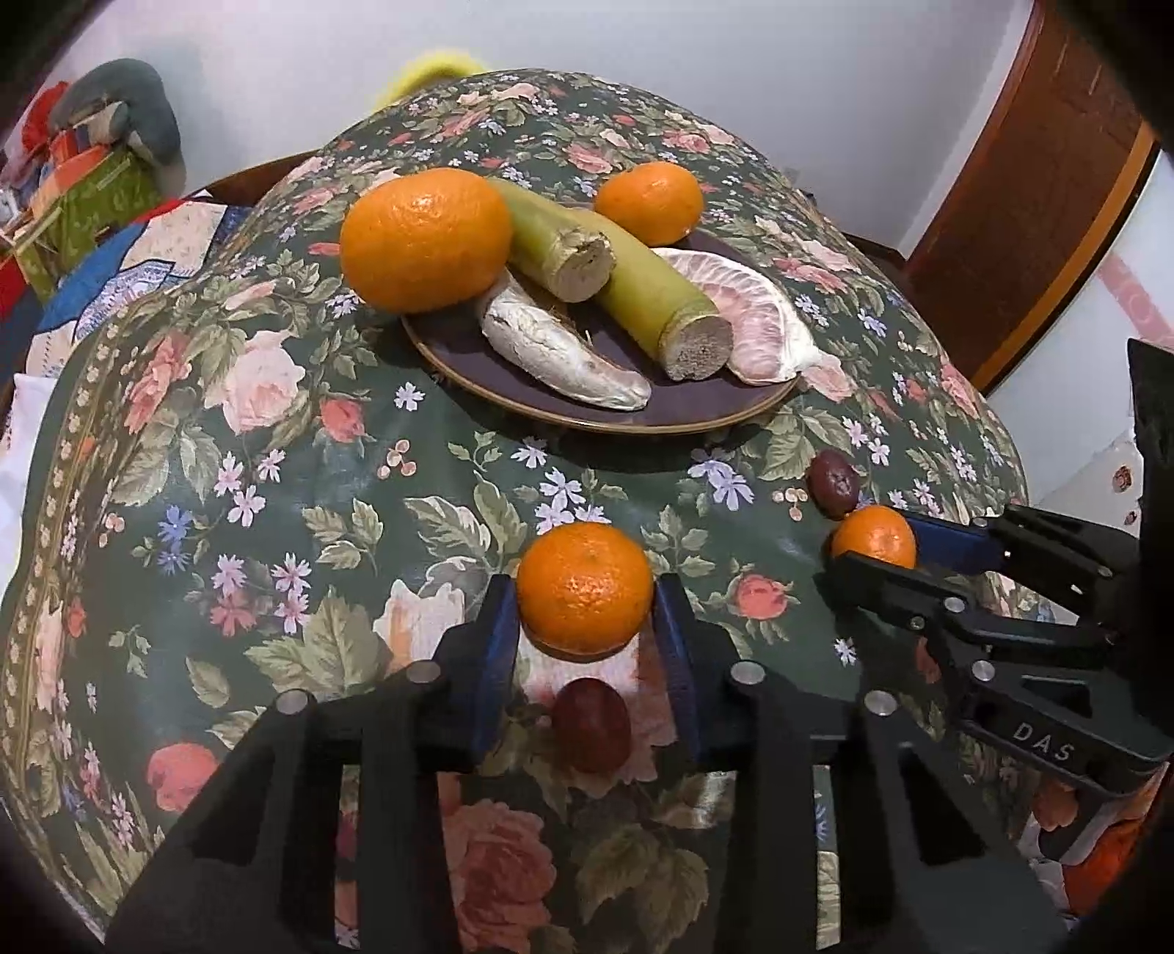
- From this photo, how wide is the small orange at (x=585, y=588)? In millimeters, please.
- Something like 35 millimeters.
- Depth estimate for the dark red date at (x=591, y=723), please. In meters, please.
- Maybe 0.097 meters.
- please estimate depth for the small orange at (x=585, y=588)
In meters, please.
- That's 0.106 meters.
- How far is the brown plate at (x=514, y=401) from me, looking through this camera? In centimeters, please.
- Maybe 14.4 centimeters.
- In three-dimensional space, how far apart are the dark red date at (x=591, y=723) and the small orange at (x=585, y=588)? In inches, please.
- ~1.3 inches
